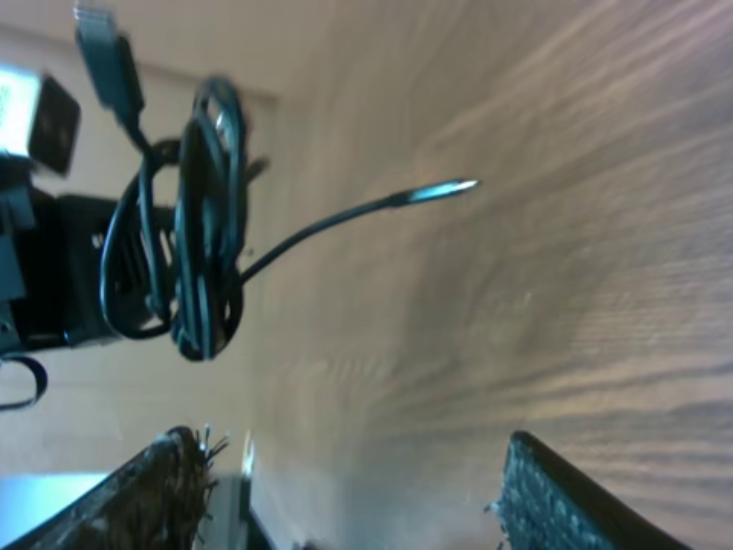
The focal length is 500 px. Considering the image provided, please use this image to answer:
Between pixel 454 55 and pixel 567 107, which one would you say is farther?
pixel 454 55

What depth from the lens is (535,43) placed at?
26.5 cm

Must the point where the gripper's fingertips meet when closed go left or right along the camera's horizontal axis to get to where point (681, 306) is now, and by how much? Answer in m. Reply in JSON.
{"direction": "right", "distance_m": 0.114}

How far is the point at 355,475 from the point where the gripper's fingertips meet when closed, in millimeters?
384

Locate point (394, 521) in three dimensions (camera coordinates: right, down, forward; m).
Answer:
(0.021, 0.185, 0.371)

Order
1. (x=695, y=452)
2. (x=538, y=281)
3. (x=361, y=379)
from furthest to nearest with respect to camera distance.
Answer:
1. (x=361, y=379)
2. (x=538, y=281)
3. (x=695, y=452)

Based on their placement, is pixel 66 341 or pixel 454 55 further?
pixel 454 55

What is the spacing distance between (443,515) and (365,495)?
130mm

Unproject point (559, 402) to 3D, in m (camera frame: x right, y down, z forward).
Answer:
(0.088, 0.058, 0.228)

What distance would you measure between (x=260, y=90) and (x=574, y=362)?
3.101ft

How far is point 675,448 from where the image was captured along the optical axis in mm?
175

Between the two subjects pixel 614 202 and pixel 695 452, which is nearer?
pixel 695 452

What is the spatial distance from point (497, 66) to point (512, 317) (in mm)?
151

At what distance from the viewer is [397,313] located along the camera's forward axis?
1.296 feet

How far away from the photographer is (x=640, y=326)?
0.192m

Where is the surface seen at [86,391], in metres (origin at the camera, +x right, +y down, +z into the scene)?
(-0.491, 0.205, 0.858)

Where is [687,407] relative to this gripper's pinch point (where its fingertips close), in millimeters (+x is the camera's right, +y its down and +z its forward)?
(113, 12, 77)

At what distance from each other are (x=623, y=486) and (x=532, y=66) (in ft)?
0.683

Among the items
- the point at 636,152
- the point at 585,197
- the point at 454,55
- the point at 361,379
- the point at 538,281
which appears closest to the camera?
the point at 636,152

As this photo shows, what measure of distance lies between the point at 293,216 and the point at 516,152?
1.769ft

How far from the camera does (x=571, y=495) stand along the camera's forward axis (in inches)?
2.71

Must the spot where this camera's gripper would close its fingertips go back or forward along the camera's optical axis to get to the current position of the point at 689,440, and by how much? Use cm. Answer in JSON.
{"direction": "forward", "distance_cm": 7.6}

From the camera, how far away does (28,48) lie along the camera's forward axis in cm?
88.2

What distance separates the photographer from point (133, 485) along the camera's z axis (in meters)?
0.069

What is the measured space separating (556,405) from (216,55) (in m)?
0.894

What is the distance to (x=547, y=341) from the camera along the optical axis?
238 mm

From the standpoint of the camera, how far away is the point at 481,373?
0.937ft
